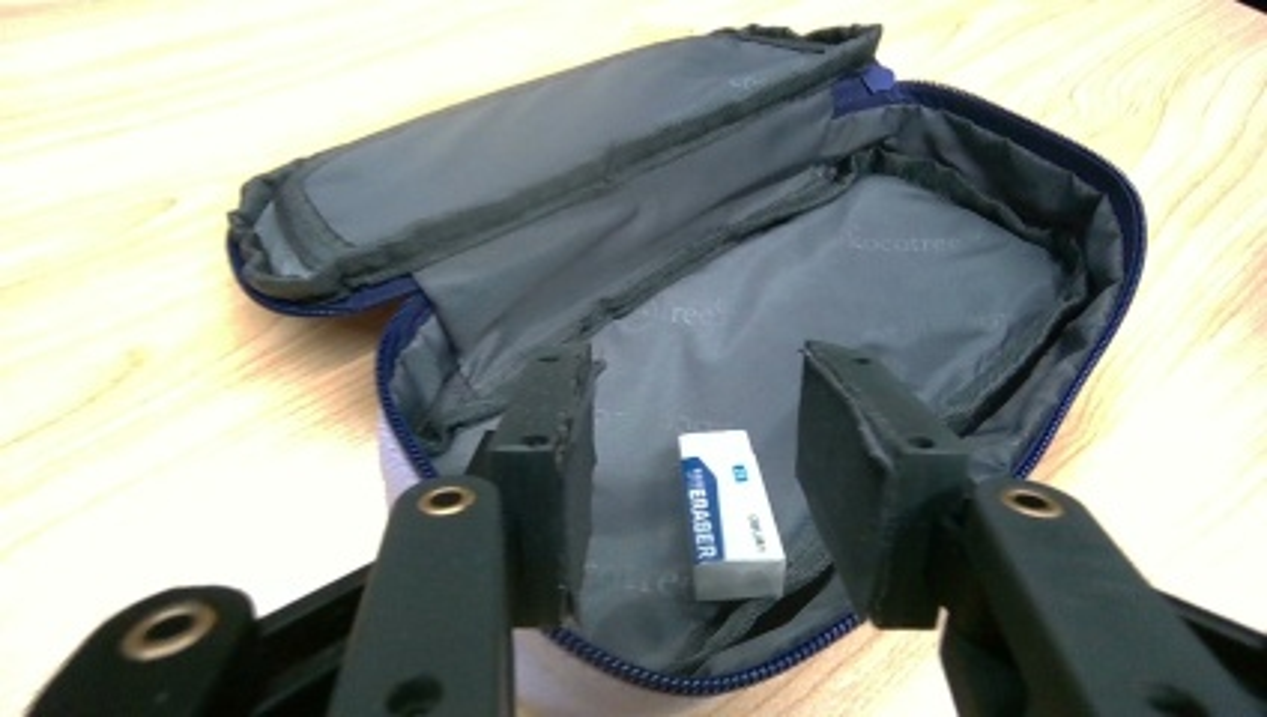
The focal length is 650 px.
Side to side, the width of the single white eraser @ (733, 509) is about 2 centimeters.
The longest measurement of the single white eraser @ (733, 509) is around 4 centimeters.
